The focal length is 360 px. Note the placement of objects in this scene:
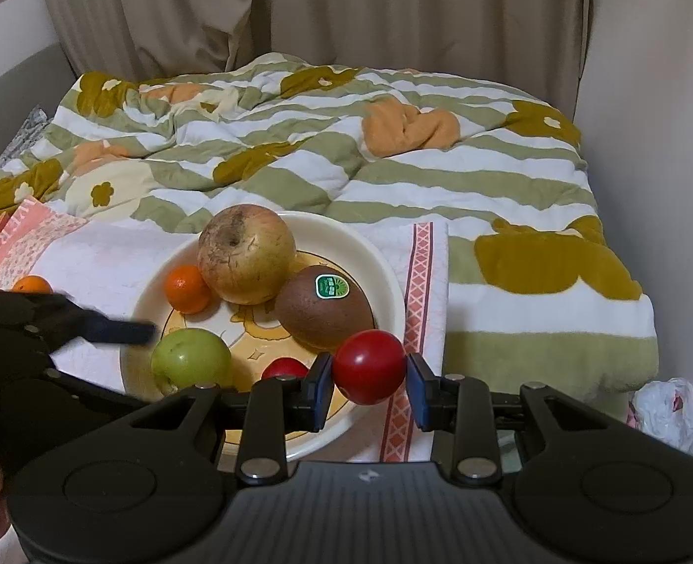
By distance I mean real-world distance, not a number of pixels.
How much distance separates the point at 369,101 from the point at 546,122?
0.465 metres

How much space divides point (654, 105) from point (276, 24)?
47.92 inches

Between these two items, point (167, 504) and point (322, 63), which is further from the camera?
point (322, 63)

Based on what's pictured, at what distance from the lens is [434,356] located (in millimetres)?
238

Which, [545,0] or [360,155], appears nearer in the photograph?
[360,155]

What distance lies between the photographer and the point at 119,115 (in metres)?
0.883

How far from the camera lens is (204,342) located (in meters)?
0.209

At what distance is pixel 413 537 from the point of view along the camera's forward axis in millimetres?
42

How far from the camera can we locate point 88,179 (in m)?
0.739

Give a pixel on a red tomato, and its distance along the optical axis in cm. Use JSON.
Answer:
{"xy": [370, 366], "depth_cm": 13.3}

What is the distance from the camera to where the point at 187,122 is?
0.865 m

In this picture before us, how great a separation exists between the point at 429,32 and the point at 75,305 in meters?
1.289

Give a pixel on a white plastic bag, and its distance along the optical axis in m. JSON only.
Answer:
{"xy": [664, 409], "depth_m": 0.405}

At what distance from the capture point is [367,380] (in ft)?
0.437

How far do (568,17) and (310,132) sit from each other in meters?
0.903

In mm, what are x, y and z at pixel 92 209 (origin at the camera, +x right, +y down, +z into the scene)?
(-602, -164, 709)

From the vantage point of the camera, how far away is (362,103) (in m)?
0.850

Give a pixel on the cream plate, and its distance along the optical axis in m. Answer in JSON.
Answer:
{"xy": [356, 245], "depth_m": 0.274}

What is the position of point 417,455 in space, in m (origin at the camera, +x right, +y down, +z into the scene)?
(0.040, 0.101, 0.196)

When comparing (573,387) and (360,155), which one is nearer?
(573,387)
